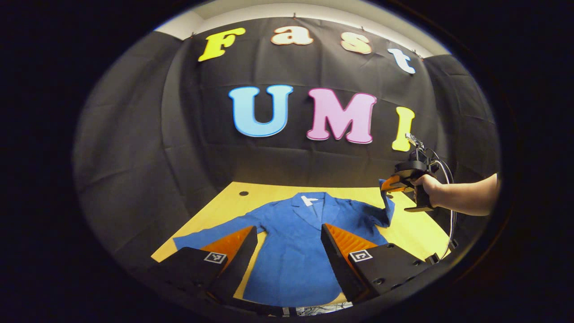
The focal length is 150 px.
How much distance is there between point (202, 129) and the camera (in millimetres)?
704

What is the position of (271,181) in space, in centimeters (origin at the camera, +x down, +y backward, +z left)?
(10.0, -81.1, 8.0)

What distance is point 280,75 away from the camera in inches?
21.89

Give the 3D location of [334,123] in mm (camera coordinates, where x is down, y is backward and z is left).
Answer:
(-235, -633, -235)

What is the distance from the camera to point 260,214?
503 millimetres

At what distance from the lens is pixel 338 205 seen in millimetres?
567

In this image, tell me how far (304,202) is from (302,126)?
403 millimetres

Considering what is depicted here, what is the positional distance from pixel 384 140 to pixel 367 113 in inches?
7.46

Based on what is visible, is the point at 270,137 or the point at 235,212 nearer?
the point at 235,212

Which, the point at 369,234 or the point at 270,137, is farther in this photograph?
the point at 270,137

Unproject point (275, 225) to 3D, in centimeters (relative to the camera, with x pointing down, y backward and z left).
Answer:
(22.9, -44.4, 3.7)

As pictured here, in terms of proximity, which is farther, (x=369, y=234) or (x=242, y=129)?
(x=242, y=129)

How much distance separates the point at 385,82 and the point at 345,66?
237 millimetres

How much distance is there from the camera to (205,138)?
0.72m

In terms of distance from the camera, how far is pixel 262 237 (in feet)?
1.32

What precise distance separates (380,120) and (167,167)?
3.725 ft

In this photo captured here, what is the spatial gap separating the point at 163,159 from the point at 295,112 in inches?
28.42

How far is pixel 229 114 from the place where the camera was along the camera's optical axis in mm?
656

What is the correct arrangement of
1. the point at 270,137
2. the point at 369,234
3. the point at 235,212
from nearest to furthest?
the point at 369,234 < the point at 235,212 < the point at 270,137

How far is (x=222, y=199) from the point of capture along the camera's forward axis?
24.11 inches

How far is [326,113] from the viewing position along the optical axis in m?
0.62

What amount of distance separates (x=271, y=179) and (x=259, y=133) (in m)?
0.30

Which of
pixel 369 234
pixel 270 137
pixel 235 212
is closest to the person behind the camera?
pixel 369 234
